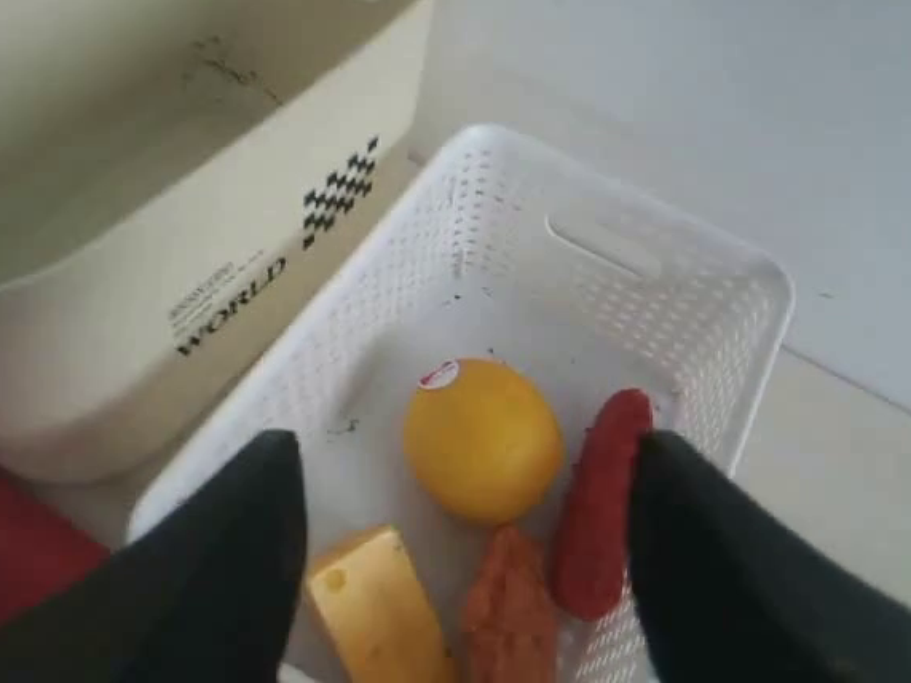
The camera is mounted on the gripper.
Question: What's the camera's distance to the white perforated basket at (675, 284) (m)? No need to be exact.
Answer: 0.33

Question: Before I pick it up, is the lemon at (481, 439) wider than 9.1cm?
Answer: No

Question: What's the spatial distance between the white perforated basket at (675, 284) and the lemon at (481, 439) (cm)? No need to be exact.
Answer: 11

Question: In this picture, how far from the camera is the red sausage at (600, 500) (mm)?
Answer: 287

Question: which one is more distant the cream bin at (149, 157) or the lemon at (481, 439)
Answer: cream bin

